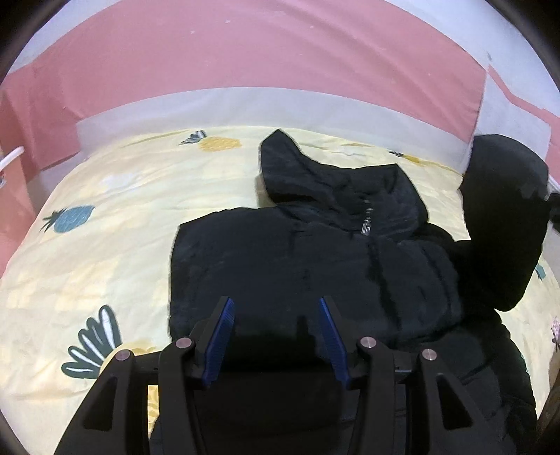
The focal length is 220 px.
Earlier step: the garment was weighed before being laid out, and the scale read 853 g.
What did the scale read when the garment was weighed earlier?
The scale read 853 g.
If I drew a straight line from the point at 287,295 to the yellow pineapple-print bedsheet at pixel 121,245, how long would it be?
25.3 centimetres.
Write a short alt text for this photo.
Gripper above dark clothing on a bed
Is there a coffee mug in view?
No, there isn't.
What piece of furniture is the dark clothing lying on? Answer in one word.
Bed
Tell me if the black puffy jacket at pixel 315,251 is beyond 10 centimetres from the camera.
Yes.
